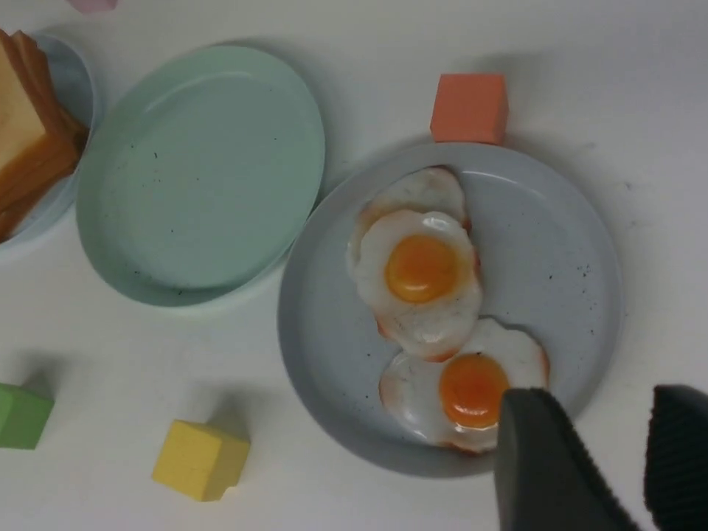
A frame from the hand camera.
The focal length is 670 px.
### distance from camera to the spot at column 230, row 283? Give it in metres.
approximately 0.428 metres

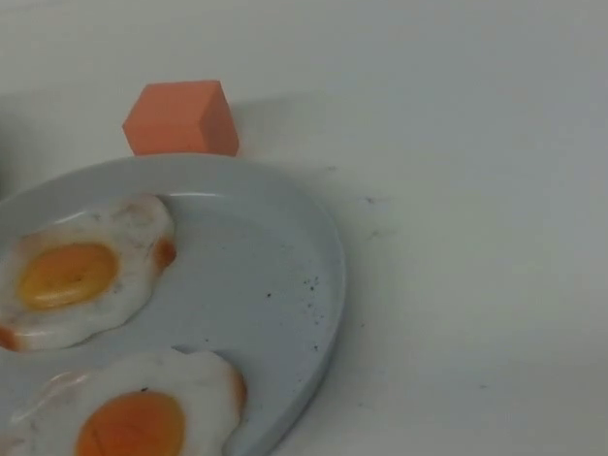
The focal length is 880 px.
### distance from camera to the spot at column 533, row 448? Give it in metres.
approximately 0.266 metres

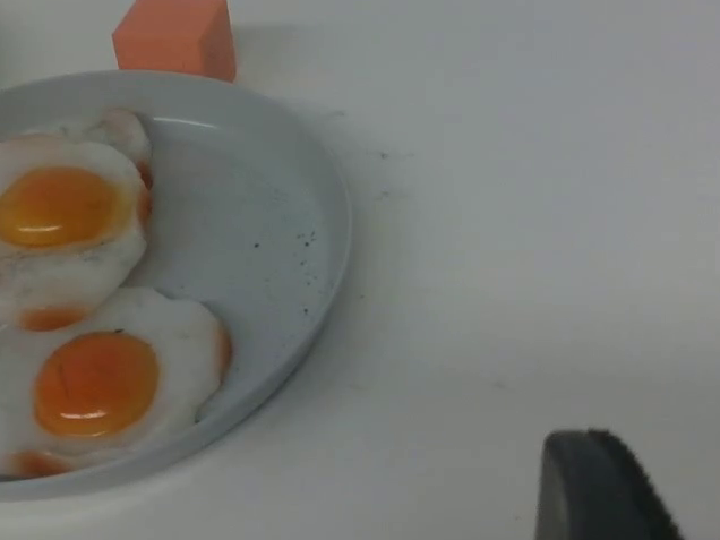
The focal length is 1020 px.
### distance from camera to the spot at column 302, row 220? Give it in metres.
approximately 0.347 metres

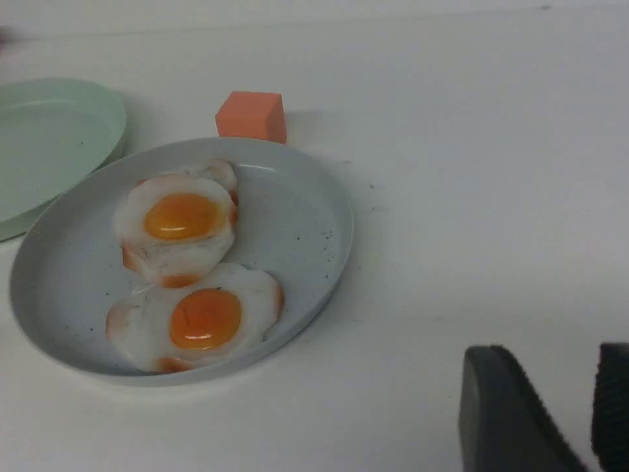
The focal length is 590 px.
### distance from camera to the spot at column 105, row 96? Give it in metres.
approximately 0.463 metres

